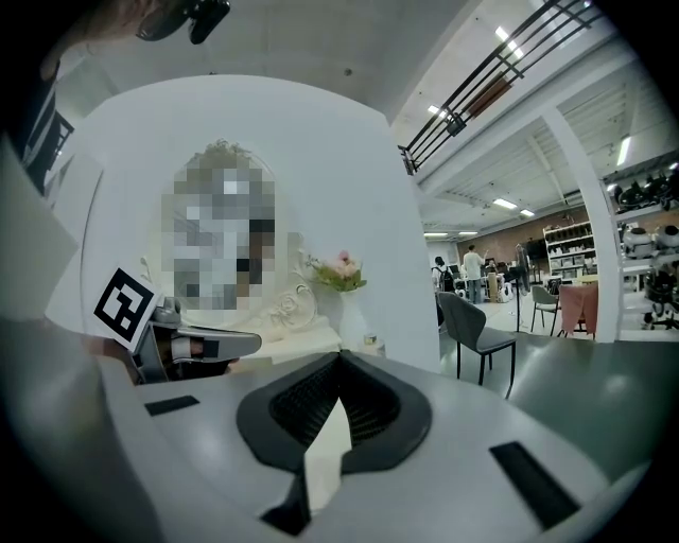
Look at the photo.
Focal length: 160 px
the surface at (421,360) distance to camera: 626 millimeters
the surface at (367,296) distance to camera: 580 millimeters
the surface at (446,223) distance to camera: 4009 millimeters
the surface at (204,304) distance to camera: 409 millimeters
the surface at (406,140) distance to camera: 2703 millimeters
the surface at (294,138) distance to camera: 566 millimeters
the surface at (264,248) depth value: 476 millimeters
